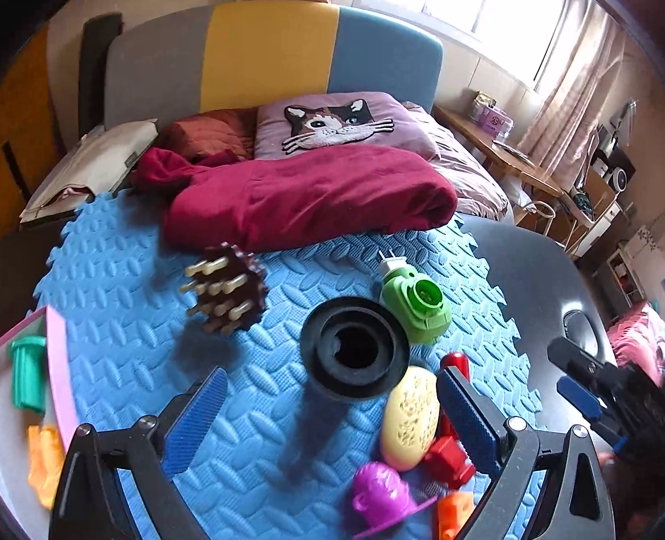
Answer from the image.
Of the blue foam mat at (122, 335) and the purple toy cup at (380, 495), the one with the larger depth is the blue foam mat.
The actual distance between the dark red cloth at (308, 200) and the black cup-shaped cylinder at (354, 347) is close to 15.2 cm.
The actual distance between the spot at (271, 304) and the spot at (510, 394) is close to 24.6 cm.
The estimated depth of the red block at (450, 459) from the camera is 12.2 cm.
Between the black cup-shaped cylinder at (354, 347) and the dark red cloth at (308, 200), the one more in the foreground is the black cup-shaped cylinder.
